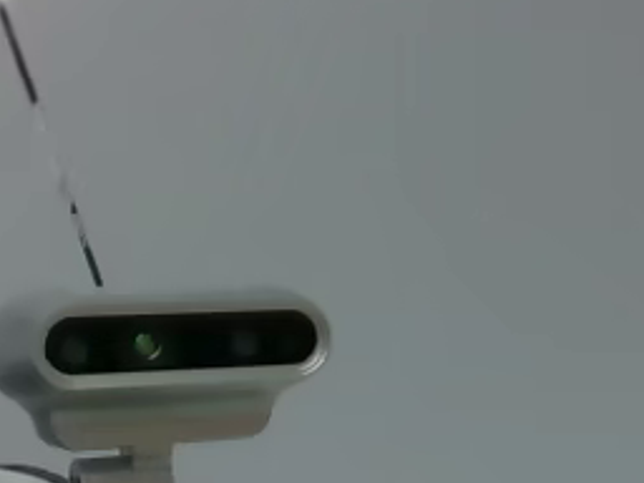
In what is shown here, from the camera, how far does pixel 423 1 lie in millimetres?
925

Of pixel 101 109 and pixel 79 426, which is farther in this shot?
pixel 101 109

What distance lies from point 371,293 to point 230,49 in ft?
0.54

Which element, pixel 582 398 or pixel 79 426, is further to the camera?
pixel 582 398

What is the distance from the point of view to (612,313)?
3.110ft

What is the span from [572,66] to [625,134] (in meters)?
0.05

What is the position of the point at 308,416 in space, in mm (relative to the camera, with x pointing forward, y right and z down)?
(902, -8, 104)

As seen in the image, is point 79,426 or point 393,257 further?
point 393,257

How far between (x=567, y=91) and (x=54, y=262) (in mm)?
330

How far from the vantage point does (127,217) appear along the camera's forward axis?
0.88 m

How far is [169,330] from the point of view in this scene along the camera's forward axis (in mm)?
415

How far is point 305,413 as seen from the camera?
902mm

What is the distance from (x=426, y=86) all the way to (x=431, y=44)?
2.6 cm

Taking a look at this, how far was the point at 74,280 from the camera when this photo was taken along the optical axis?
87.6cm

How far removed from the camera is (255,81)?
901 millimetres

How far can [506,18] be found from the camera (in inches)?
36.92

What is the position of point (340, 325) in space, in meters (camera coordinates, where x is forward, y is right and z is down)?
(0.907, 0.011, 0.050)

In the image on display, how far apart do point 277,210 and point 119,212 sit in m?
0.09

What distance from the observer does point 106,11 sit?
88.3 centimetres

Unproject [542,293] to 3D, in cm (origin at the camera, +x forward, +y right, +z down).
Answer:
(93.8, 13.7, 3.2)

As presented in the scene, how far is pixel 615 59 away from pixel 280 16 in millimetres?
214
